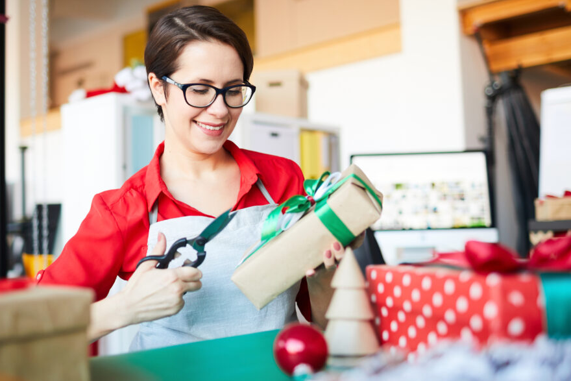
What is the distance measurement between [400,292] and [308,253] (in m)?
0.19

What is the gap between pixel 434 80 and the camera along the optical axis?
408 centimetres

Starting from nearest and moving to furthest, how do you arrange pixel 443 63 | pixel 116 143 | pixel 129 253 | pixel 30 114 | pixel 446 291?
pixel 446 291 → pixel 129 253 → pixel 116 143 → pixel 443 63 → pixel 30 114

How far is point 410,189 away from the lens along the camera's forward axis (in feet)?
9.27

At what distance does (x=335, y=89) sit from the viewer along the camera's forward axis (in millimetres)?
4893

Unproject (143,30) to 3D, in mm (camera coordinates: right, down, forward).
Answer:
(-1893, -2130, 7974)

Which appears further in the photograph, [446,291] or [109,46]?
[109,46]

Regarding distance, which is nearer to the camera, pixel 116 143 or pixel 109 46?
pixel 116 143

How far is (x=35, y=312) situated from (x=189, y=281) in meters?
0.42

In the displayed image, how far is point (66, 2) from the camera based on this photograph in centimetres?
773

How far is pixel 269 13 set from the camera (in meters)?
6.50

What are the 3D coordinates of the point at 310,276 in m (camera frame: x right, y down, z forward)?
(0.04, 0.13, 0.94)

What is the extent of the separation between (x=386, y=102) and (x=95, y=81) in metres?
5.44

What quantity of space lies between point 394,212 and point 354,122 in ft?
6.67

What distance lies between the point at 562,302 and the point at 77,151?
231cm

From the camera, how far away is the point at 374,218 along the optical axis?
0.86 m

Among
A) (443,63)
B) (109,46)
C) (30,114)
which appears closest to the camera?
(443,63)

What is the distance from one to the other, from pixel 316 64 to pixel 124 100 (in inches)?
111

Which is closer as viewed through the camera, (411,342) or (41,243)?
(411,342)

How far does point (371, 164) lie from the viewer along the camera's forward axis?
2852 mm

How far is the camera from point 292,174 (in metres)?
1.43

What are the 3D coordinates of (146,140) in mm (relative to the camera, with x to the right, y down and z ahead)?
(-591, -212, 2527)

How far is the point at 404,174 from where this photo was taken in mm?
2837
